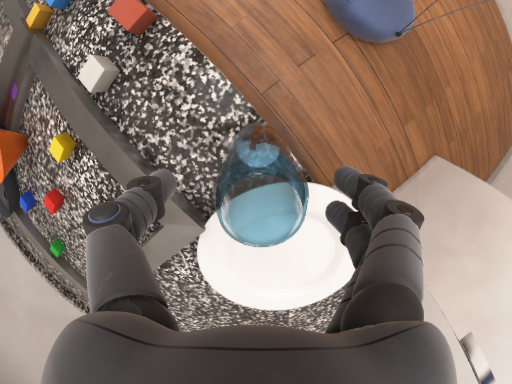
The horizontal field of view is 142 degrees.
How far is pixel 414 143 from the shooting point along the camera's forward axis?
1.120 metres

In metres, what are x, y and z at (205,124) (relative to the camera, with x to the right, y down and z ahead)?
(-0.057, -0.076, 0.220)

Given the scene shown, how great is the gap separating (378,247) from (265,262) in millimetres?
257

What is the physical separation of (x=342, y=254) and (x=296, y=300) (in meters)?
0.125

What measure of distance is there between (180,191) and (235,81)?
0.517ft

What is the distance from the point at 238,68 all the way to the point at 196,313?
1087 millimetres

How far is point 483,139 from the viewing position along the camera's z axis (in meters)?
1.048

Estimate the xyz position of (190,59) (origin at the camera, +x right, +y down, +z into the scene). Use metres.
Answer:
(-0.072, -0.145, 0.186)

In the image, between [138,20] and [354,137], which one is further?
[354,137]

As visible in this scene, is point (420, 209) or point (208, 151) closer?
point (208, 151)

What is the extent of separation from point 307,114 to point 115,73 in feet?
3.423

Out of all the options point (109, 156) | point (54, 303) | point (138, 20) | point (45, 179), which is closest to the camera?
point (138, 20)

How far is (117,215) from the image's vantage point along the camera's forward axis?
0.270 feet

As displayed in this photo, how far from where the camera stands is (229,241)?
0.902 ft

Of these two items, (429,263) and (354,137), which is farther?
(354,137)

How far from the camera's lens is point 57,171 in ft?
0.780

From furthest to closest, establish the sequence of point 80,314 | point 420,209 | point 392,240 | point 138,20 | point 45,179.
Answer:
point 420,209 → point 80,314 → point 45,179 → point 138,20 → point 392,240

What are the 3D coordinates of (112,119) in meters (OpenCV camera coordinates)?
(-0.185, -0.094, 0.210)

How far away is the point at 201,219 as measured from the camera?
26.2cm

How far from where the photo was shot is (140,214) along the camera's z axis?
3.92 inches

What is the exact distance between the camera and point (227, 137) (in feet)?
0.744

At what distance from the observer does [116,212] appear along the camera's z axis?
0.271 ft

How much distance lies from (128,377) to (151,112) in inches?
9.86
